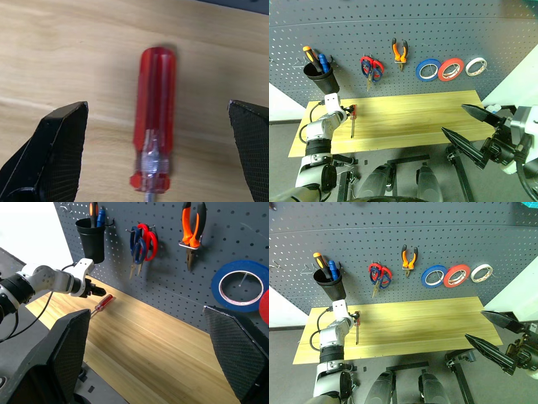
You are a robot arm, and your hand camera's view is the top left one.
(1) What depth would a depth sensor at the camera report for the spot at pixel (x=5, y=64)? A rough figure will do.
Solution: 178 mm
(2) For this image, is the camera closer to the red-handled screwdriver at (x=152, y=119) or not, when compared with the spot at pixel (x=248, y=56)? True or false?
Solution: True
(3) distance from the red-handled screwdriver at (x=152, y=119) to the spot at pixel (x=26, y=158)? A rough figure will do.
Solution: 94 mm
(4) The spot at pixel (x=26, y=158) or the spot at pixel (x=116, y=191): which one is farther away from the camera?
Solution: The spot at pixel (x=116, y=191)
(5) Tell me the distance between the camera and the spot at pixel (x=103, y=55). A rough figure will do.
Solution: 182 mm
